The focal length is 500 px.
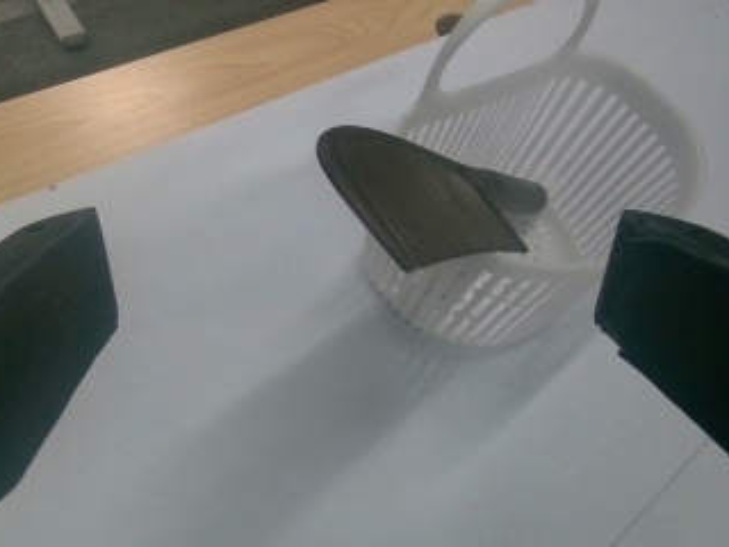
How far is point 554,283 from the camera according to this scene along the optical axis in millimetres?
187

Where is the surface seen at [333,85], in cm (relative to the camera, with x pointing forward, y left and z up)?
(33.6, 2.2, 12.8)

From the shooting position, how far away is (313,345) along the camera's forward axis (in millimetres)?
241

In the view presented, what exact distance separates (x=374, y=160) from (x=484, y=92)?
0.333 ft

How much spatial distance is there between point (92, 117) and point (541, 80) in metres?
0.270

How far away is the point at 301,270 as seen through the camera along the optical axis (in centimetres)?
26.1

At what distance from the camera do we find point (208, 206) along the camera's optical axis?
0.270m

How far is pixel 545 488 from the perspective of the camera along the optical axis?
0.230 metres

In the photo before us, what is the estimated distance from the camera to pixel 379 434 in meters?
0.227

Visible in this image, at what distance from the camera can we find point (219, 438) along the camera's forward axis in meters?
0.211

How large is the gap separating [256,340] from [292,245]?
0.059m

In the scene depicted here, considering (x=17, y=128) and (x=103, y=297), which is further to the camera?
(x=17, y=128)

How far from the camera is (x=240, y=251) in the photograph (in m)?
0.259

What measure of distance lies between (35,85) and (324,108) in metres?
1.151

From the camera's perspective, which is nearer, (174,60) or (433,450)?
(433,450)

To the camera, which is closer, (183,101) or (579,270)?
(579,270)

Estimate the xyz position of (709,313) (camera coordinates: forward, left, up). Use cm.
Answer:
(7.3, -4.8, -0.6)
